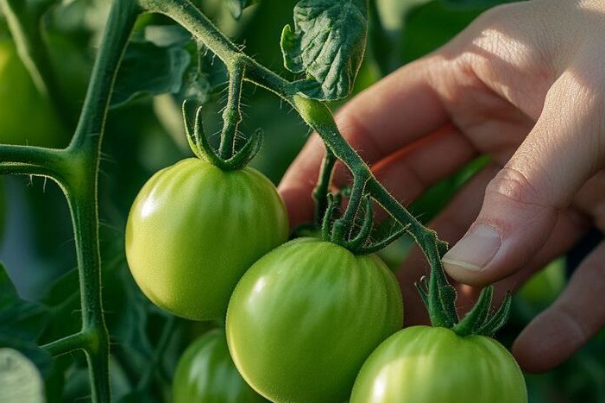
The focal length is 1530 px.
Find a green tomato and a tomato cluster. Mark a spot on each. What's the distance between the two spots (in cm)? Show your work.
Green tomato: pixel (311, 321), depth: about 46.1 cm
Tomato cluster: pixel (312, 342), depth: about 46.2 cm
Gap across the image: about 0.6 cm
Depth gap = 46.2 - 46.1 = 0.1 cm
Straight-line distance = sqrt(gap across the image^2 + depth gap^2) = sqrt(0.6^2 + 0.1^2) = 0.6 cm
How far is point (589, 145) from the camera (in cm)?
52.6
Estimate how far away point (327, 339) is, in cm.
46.4
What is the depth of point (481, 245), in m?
0.499
